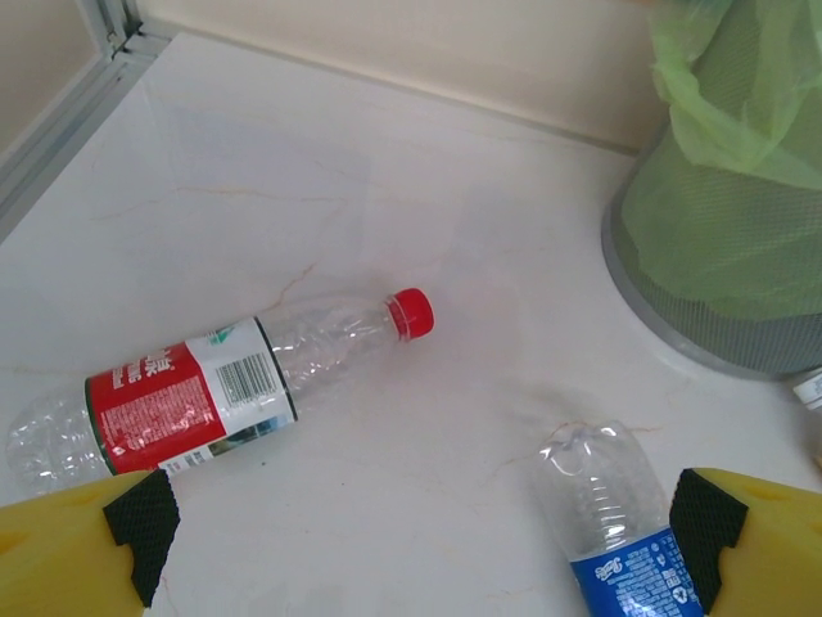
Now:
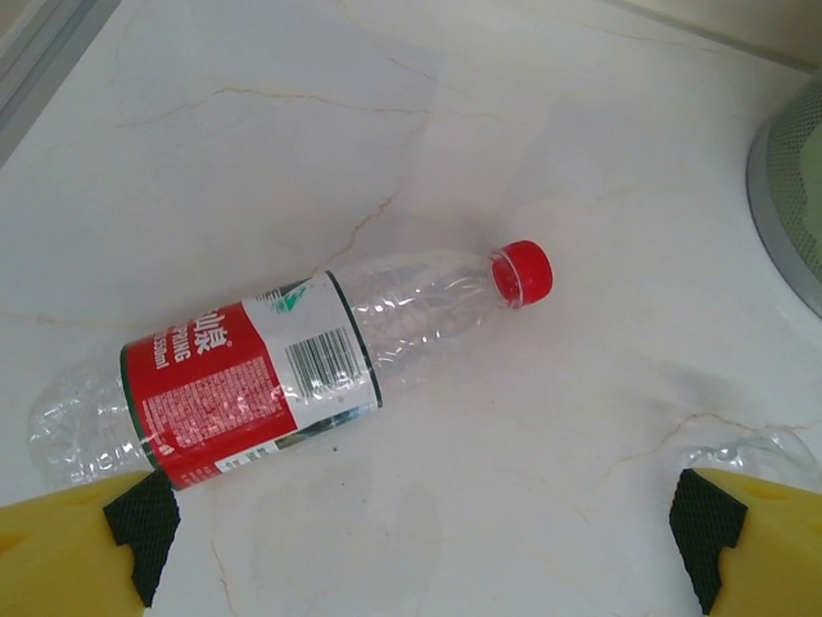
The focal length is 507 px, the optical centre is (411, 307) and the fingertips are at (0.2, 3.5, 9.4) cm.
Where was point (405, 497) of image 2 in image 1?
[321, 499]
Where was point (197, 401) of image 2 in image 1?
[144, 411]
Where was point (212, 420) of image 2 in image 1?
[156, 426]
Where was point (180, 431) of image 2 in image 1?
[130, 435]
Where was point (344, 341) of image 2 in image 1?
[263, 363]
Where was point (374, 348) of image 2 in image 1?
[288, 370]
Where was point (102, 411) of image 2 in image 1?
[68, 423]
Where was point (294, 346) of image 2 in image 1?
[223, 367]
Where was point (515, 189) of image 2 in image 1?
[414, 254]
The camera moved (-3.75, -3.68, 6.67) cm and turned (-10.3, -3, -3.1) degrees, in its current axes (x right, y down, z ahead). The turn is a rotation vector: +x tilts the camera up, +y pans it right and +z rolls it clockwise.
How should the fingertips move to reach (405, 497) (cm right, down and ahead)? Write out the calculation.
Match in image 1: (321, 499)
Lens distortion: small
Corrected for the turn = (321, 499) rotated by (10.3, 3, 3.1) degrees = (345, 395)
Disparity in y = 395 - 497 = -102 px
Pixels from centre = 395 - 307 = 88 px
Depth = (focal length * move down - pixels from centre * move ahead) / disparity = (507 * (-3.68) - 88 * 6.67) / (-102) = (-1865.76 - 586.96) / (-102) = -2452.72 / (-102) = 24.0 cm
Right of the camera = (x - centre x) * depth / focal length = (405 - 411) * 24.0 / 507 = -0.3 cm
Down from the camera = (y - centre y) * depth / focal length = (497 - 307) * 24.0 / 507 = 9.0 cm
From the fingertips = (right, down, depth) - fingertips = (-0.3, 9.0, 24.0) - (0.2, 3.5, 9.4) = (-0.5, 5.5, 14.6) cm
Between the fingers? no
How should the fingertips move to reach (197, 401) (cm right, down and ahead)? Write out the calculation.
Match in image 1: (144, 411)
Lens distortion: small
Corrected for the turn = (144, 411) rotated by (10.3, 3, 3.1) degrees = (179, 304)
Disparity in y = 304 - 401 = -97 px
Pixels from centre = 304 - 307 = -3 px
Depth = (focal length * move down - pixels from centre * move ahead) / disparity = (507 * (-3.68) - (-3) * 6.67) / (-97) = (-1865.76 - (-20.01)) / (-97) = -1845.75 / (-97) = 19.0 cm
Right of the camera = (x - centre x) * depth / focal length = (197 - 411) * 19.0 / 507 = -8.0 cm
Down from the camera = (y - centre y) * depth / focal length = (401 - 307) * 19.0 / 507 = 3.5 cm
From the fingertips = (right, down, depth) - fingertips = (-8.0, 3.5, 19.0) - (0.2, 3.5, 9.4) = (-8.2, 0.0, 9.6) cm
Between the fingers? no
